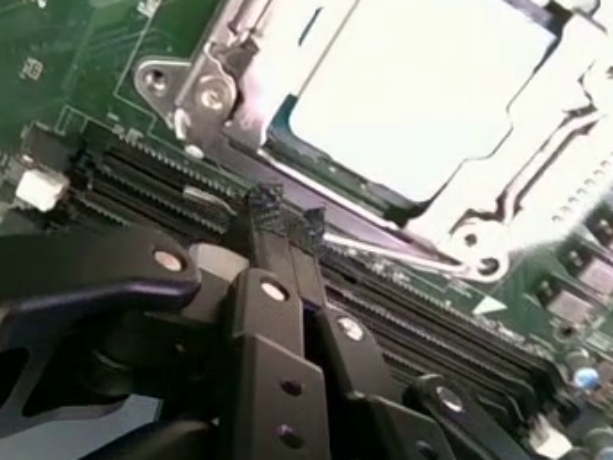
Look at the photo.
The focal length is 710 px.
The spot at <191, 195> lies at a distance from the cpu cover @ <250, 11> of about 0.045 m.
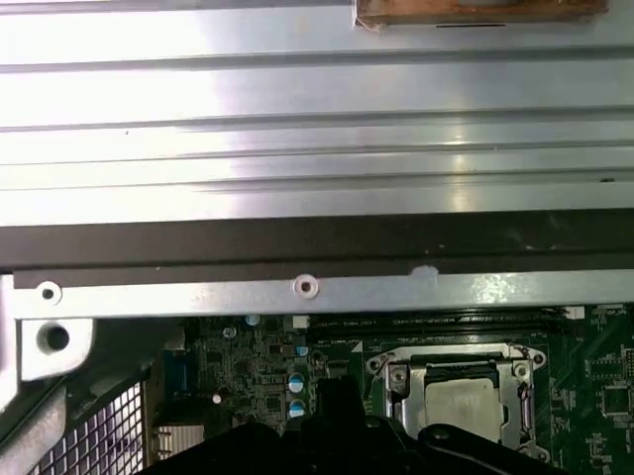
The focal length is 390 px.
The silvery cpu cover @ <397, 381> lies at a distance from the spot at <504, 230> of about 0.163 m.
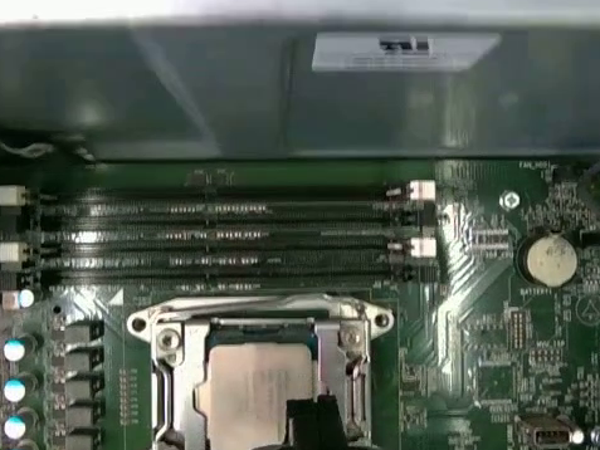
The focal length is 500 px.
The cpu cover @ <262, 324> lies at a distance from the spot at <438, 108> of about 0.106 m.
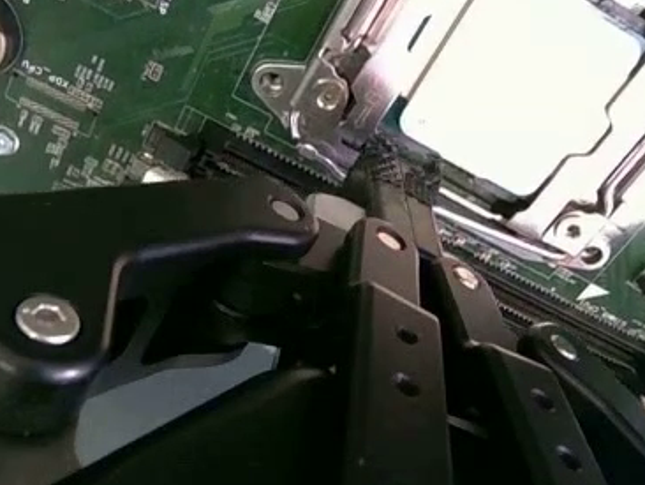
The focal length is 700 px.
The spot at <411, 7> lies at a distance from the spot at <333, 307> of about 0.074 m.
